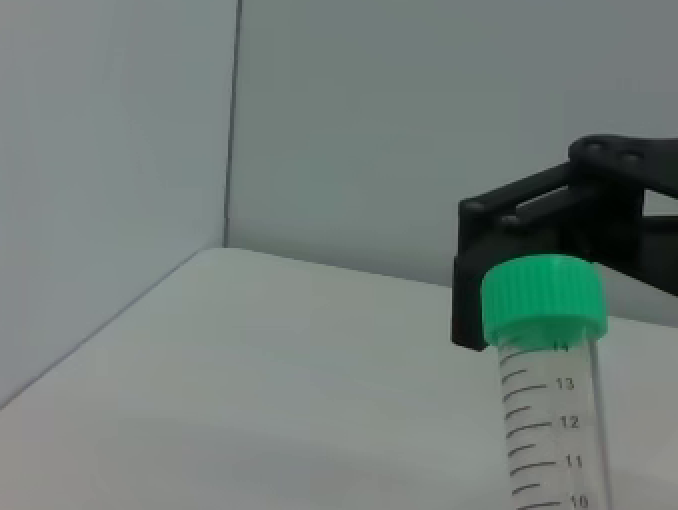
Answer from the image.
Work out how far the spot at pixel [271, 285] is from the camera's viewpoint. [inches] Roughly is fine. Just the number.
33
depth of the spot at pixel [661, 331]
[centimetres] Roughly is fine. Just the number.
84
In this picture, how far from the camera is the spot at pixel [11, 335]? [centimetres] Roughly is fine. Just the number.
62
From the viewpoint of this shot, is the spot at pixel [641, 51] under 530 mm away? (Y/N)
N
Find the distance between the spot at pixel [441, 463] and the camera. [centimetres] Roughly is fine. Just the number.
63
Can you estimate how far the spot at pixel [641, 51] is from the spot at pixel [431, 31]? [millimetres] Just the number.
137
